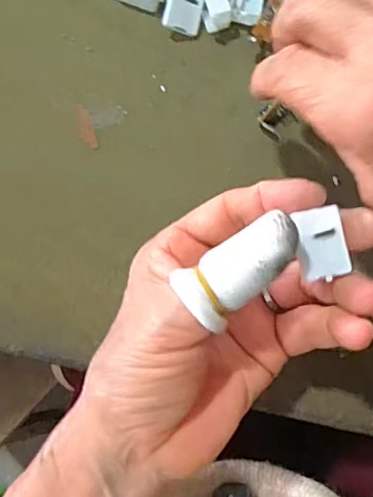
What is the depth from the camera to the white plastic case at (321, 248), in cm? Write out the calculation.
Edges: (312, 208), (329, 281)
Actual size parallel to the image plane ≈ 2.9 cm
Apparent size = √((329 − 312)² + (281 − 208)²) = 75 px
Focal length ≈ 530 px
Depth = focal length × actual size ÷ apparent size = 530 × 2.9 ÷ 75 = 20.5 cm
